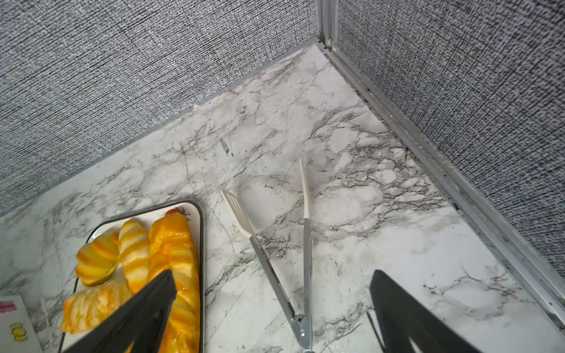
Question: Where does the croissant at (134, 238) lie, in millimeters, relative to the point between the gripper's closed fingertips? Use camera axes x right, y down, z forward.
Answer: [-260, 62, 263]

